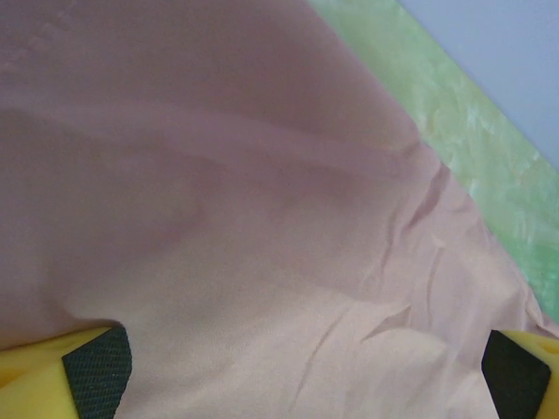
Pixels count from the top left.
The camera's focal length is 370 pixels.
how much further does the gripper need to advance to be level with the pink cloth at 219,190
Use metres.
Roughly 0.036 metres.

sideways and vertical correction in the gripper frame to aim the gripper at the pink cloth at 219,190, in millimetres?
Go 27 millimetres left and 20 millimetres up.

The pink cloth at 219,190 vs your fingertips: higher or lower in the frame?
The pink cloth at 219,190 is higher in the frame.

